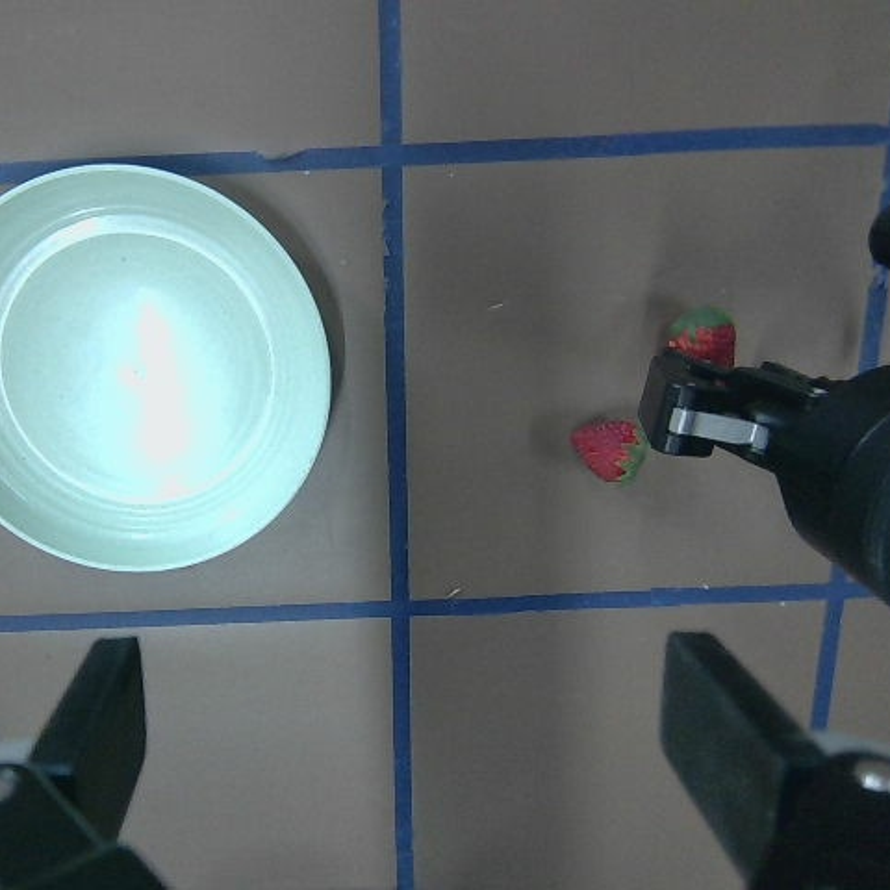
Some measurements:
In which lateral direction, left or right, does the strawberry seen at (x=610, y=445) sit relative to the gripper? right
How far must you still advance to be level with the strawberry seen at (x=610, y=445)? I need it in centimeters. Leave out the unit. 27
